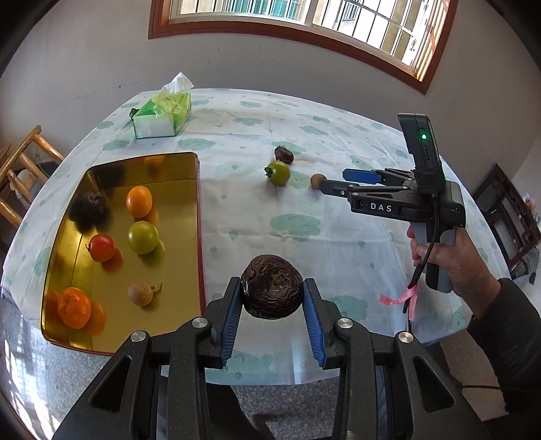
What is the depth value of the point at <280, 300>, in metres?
It's 0.103 m away.
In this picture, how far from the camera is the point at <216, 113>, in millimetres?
Roughly 437 mm.
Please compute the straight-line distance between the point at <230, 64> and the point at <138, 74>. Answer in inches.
Close to 19.3 in.
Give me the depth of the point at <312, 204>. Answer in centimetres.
Depth: 29.7 cm.
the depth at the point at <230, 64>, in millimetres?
Roughly 735 mm.
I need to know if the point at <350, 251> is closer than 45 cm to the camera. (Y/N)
Y
